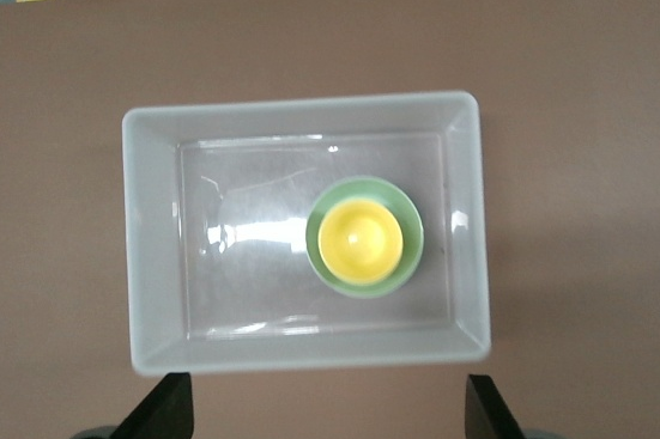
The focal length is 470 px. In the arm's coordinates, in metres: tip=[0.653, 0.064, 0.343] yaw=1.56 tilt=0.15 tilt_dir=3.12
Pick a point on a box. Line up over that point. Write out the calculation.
Box: pixel (151, 247)
Going straight down, the gripper lands at: (349, 303)
Error right in the picture ≈ -0.188 m
Error up in the picture ≈ 0.065 m
Picture right, in the arm's axes = (cos(yaw), sin(yaw)) = (cos(1.56), sin(1.56)) = (0.011, 1.000)
Picture up, in the arm's axes = (-sin(yaw), cos(yaw)) = (-1.000, 0.011)
Move = error right × picture right + error up × picture up = -0.188 × (0.011, 1.000) + 0.065 × (-1.000, 0.011) = (-0.067, -0.187) m
New position = tip + move = (0.653, 0.064) + (-0.067, -0.187) = (0.586, -0.123) m
Distance to move = √((-0.067)² + (-0.187)²) = 0.199 m
Lined up before the move (within 0.02 m)? 0.199 ≥ 0.02, so no
